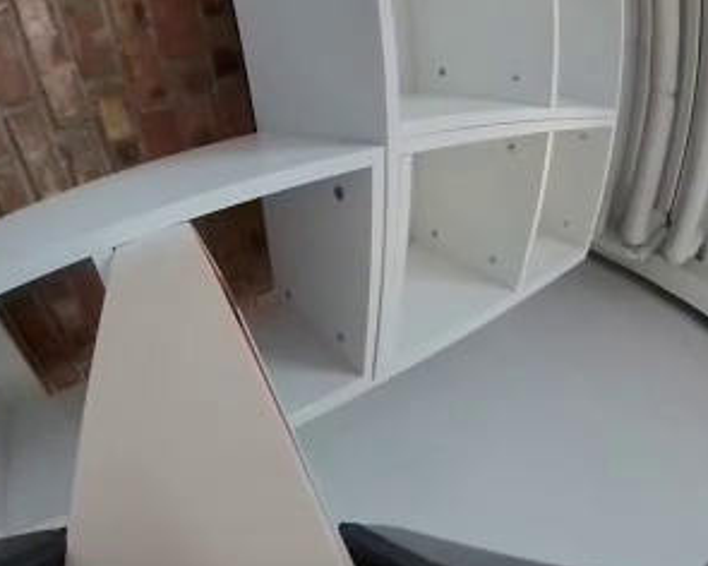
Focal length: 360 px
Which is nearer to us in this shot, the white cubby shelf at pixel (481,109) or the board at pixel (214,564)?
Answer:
board
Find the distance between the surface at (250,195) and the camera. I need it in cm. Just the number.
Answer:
25.8
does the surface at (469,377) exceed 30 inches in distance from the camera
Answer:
Yes.
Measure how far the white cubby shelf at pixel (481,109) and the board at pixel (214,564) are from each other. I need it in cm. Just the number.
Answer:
47.2
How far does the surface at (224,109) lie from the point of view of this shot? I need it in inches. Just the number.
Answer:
19.7
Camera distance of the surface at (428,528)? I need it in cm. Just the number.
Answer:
57.9
